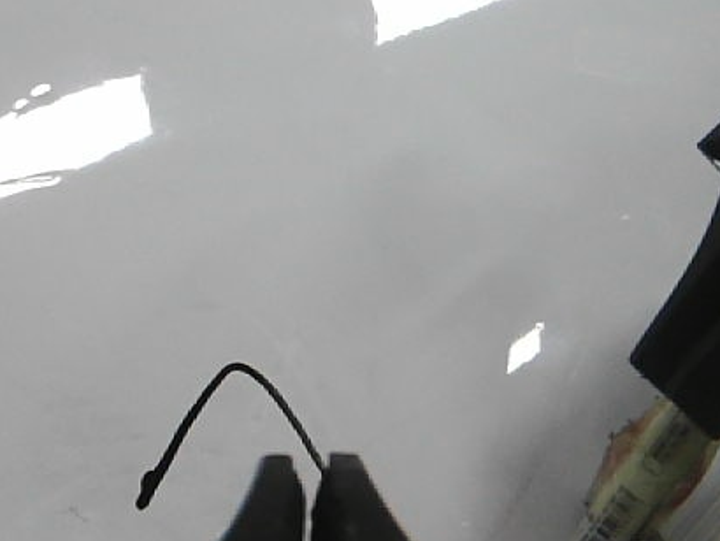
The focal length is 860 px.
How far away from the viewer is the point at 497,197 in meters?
0.342

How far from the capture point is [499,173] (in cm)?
34.9

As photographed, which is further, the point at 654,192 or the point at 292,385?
the point at 654,192

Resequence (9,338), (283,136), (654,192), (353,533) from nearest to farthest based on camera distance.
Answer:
(353,533), (9,338), (283,136), (654,192)

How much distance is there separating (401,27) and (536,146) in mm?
75

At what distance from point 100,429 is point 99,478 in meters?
0.013

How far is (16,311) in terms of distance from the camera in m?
0.236

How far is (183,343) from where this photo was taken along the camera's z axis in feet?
0.836

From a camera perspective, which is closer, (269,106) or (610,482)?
(610,482)

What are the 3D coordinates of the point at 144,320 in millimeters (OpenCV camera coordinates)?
(-63, 15, 252)

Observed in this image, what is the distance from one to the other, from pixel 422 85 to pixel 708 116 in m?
0.171

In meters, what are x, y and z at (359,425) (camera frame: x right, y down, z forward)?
(0.000, 0.049, 0.271)

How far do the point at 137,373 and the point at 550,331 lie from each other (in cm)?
15.6

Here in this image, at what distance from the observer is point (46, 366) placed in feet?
0.766

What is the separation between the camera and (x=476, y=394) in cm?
29.7

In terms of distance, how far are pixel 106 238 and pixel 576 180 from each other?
0.666 feet

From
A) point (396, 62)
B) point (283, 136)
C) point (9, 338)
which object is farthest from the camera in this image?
point (396, 62)

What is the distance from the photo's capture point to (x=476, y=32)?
0.380 meters

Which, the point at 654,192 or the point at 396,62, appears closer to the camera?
the point at 396,62

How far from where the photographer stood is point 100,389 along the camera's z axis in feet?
0.779

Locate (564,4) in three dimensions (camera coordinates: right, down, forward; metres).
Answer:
(0.097, -0.127, 0.422)

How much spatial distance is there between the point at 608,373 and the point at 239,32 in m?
0.186

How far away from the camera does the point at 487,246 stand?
1.077ft
